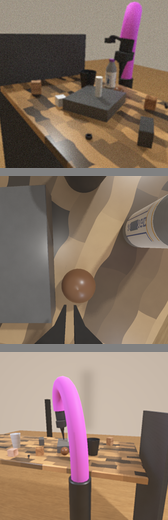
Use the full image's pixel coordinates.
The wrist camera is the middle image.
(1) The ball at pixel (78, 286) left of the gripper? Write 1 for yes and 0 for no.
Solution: 0
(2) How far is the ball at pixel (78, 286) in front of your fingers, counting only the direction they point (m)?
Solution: Looks like 0.048 m.
